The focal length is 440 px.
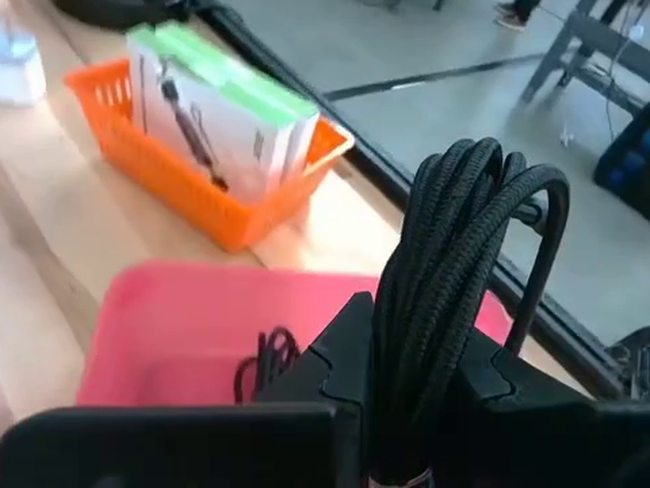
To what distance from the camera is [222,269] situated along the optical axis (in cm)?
19.7

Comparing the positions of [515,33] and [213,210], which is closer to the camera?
[213,210]

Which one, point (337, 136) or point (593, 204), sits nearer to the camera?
point (337, 136)

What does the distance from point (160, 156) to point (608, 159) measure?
2.425m

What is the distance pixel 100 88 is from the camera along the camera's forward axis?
0.291 meters

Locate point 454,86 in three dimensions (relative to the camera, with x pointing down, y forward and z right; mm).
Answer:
(-909, 2472, 747)

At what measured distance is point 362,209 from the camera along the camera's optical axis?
344 mm

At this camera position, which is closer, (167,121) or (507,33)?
(167,121)

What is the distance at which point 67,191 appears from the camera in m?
0.289

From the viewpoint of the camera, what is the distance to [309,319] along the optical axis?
0.227m

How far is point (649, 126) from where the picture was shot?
76.32 inches

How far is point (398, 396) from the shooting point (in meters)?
0.072

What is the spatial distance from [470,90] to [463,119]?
1.212 feet

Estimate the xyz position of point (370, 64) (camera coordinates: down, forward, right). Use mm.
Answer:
(-977, 2372, 250)

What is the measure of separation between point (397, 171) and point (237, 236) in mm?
157

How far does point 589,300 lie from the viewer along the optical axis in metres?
1.584

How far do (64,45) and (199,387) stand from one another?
33.1 centimetres
